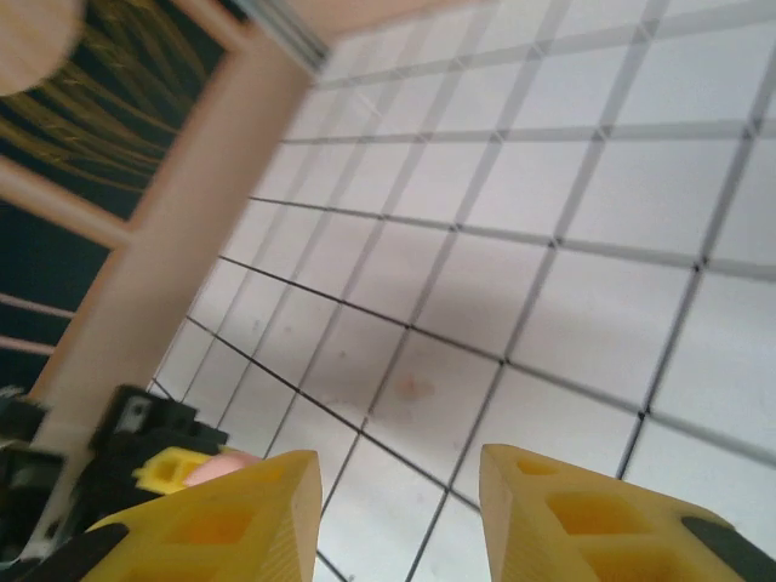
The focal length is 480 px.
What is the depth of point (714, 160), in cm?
31.7
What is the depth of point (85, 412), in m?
0.71
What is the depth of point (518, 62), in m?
0.48
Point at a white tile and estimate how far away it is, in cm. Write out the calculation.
Pixel: (597, 330)
Endpoints: (540, 293), (665, 338)
Size in pixels = √((665 - 540)² + (338 - 293)²) = 133 px
True size ≈ 9.0 cm
Depth = focal length · true size / size in pixels = 480 · 9.0 / 133 = 32.5 cm
